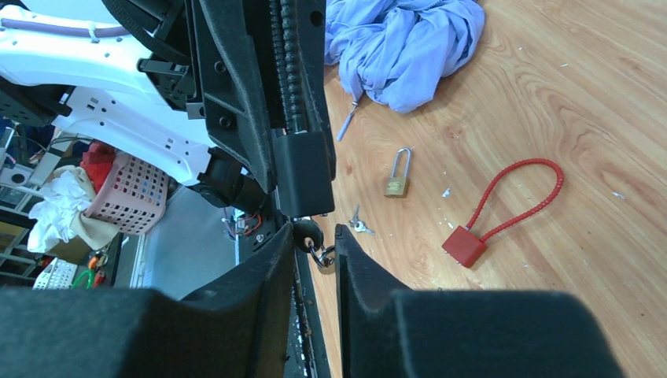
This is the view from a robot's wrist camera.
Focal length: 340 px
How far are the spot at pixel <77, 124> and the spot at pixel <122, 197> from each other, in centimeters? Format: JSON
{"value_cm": 51.1}
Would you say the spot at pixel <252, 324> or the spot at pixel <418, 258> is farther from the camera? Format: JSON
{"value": "spot at pixel <418, 258>"}
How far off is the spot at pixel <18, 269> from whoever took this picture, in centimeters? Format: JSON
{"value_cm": 384.5}
